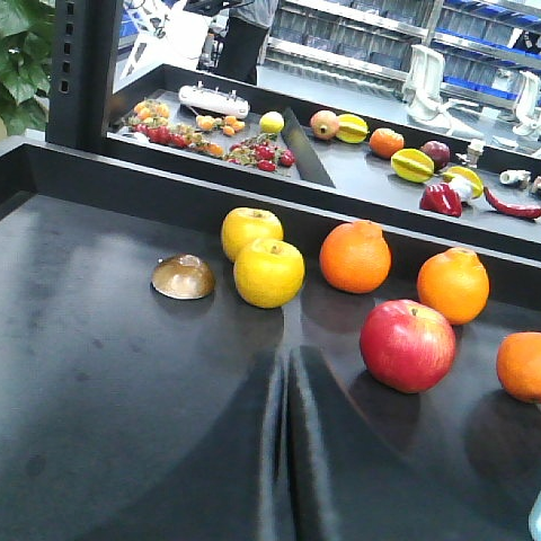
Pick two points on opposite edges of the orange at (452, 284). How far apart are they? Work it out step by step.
Physical size: about 9.5 cm
Edge pixels: (437, 254), (470, 320)
Apparent size = sqrt((470 - 437)^2 + (320 - 254)^2) = 74 px
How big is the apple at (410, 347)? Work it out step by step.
Physical size: about 9.4 cm
Edge pixels: (362, 326), (451, 366)
Apparent size = sqrt((451 - 362)^2 + (366 - 326)^2) = 98 px
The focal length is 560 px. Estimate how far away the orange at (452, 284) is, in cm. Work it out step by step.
Depth = focal length * physical size / apparent size = 560 * 9.5 / 74 = 71.9 cm
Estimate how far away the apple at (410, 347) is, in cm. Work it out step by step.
Depth = focal length * physical size / apparent size = 560 * 9.4 / 98 = 53.7 cm
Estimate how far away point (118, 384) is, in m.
0.487
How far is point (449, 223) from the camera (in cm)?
93.7
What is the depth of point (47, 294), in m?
0.577
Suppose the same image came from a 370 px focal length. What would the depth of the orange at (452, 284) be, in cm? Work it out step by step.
Depth = focal length * physical size / apparent size = 370 * 9.5 / 74 = 47.5 cm
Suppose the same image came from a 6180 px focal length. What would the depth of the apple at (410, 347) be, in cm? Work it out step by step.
Depth = focal length * physical size / apparent size = 6180 * 9.4 / 98 = 592.8 cm
